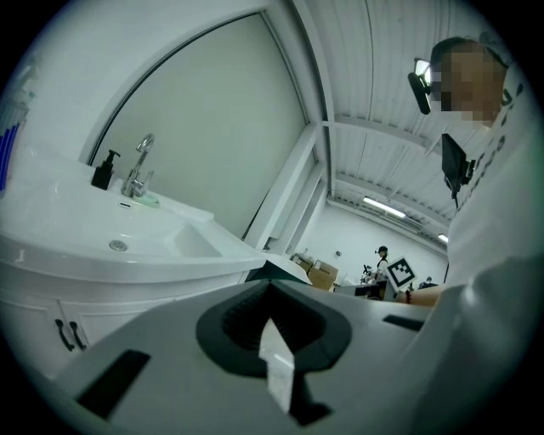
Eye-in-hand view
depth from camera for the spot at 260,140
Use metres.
Approx. 1.149 metres
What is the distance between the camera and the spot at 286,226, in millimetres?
Approx. 2477 millimetres
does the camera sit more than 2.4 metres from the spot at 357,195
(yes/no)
Yes
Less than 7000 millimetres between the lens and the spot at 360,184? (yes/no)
Yes
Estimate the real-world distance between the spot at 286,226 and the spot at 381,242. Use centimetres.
Approx. 347.7 centimetres
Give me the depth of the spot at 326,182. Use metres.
Approx. 3.289 metres
